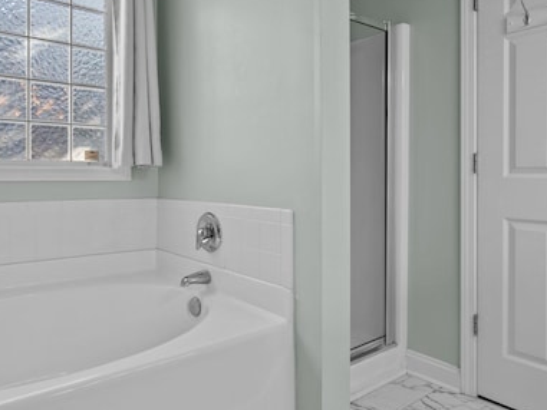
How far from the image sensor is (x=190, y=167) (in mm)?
2012

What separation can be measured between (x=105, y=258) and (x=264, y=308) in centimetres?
93

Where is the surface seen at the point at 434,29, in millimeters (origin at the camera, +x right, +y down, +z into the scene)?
(810, -909, 2261)

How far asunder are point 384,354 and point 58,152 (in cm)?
195

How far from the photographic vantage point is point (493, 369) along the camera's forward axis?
218 centimetres

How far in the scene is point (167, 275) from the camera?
7.00 feet

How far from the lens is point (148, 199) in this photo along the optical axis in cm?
223

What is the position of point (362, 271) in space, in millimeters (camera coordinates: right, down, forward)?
(502, 382, 2645)

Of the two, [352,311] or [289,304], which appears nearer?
[289,304]

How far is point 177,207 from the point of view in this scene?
2094 millimetres

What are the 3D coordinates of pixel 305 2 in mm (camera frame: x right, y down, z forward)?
(104, -697, 1435)

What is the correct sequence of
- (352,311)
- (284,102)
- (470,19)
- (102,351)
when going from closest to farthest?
1. (284,102)
2. (102,351)
3. (470,19)
4. (352,311)

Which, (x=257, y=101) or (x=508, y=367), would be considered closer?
(x=257, y=101)

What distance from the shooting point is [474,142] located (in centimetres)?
217

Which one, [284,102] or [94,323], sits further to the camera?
[94,323]

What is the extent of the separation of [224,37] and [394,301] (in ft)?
5.43

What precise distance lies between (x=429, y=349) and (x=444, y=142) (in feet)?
3.48

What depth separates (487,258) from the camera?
2.17 meters

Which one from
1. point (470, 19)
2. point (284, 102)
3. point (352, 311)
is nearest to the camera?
point (284, 102)

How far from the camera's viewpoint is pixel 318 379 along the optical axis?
1.52m

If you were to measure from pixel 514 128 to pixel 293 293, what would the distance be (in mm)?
1282

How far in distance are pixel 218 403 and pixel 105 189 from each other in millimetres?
1231

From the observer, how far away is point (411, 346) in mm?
2471
